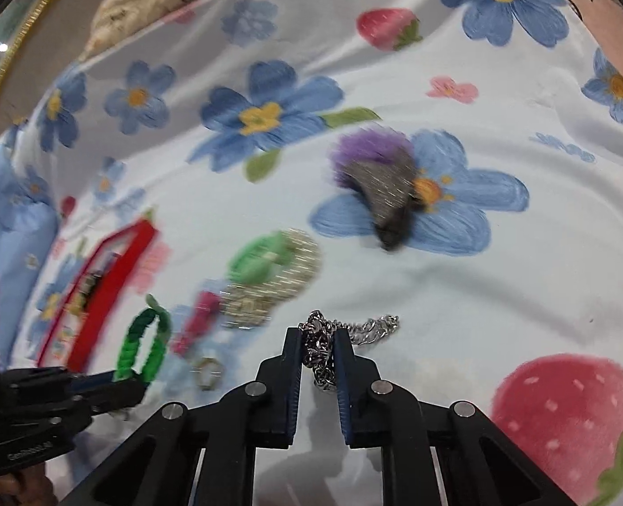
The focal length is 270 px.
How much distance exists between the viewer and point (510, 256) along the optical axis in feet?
0.457

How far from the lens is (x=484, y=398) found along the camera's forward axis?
0.098 m

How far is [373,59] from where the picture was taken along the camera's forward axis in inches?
14.72

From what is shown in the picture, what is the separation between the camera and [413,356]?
0.131m

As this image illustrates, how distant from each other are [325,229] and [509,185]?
6.32 inches

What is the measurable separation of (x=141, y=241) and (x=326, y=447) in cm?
34.2

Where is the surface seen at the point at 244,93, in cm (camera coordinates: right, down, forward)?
(-12.6, -29.9, 44.1)

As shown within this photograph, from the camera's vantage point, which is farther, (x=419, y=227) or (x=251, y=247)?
(x=251, y=247)

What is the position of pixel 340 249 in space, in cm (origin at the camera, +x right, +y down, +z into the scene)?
(2.1, -0.3, 19.6)

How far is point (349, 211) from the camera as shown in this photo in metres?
0.224

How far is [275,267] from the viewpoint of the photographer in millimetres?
189

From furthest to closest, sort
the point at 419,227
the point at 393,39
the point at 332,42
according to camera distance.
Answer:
the point at 332,42
the point at 393,39
the point at 419,227

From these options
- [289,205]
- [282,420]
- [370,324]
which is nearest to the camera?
[282,420]

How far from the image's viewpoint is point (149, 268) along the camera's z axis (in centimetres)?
29.2

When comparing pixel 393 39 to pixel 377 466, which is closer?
pixel 377 466

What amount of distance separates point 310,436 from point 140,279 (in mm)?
274

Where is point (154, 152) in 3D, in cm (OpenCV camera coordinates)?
(-33.3, -21.6, 48.6)

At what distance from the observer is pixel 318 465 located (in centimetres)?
10.1

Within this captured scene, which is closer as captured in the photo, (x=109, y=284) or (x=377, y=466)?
(x=377, y=466)

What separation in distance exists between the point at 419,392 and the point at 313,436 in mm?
58

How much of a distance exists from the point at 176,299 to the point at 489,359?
0.818 ft

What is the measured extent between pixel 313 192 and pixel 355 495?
0.791 ft

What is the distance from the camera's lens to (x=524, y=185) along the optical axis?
0.564ft
